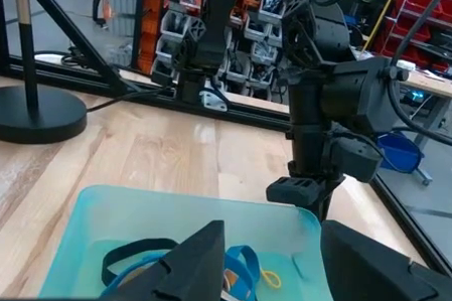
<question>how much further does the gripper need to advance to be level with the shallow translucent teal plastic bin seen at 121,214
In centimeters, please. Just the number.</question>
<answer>21.2</answer>
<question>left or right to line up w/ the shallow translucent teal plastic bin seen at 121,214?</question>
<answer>left</answer>
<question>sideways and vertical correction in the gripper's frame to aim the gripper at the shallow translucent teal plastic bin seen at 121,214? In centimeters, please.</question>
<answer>left by 13.7 and down by 10.2</answer>
